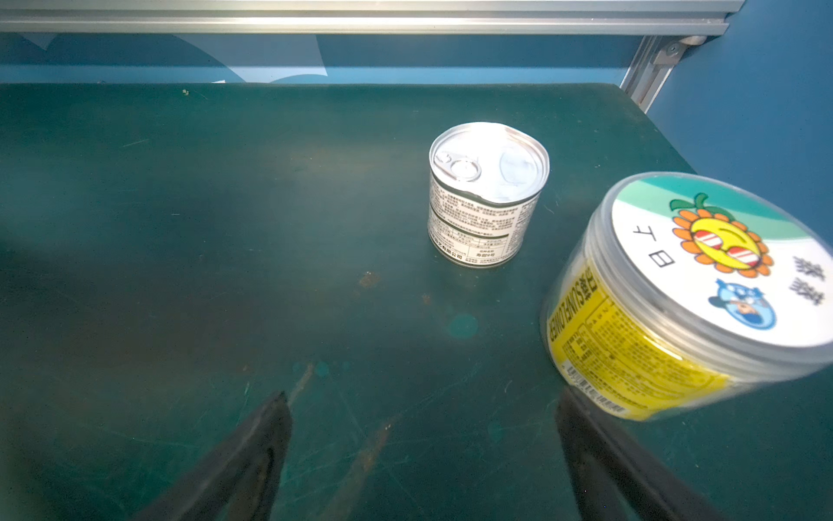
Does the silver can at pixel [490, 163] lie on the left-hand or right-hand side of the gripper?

right

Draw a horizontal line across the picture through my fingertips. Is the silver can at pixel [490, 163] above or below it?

above

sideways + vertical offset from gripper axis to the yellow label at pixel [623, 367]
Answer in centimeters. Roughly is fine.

10 cm right, then 2 cm down

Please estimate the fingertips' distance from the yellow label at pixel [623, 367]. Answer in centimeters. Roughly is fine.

approx. 11 cm

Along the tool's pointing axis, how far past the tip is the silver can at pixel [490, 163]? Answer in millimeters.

approx. 133 mm

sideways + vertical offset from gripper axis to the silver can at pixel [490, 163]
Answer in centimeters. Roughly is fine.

5 cm right, then 5 cm up

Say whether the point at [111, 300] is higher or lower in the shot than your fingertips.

higher

